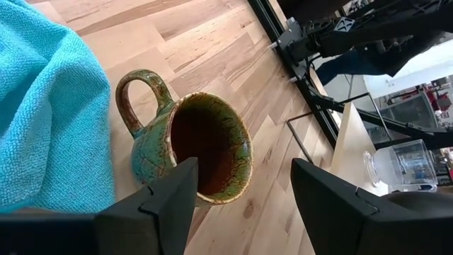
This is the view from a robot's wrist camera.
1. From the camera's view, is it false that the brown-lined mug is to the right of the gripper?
yes
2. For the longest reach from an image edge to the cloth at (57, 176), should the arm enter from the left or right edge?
right
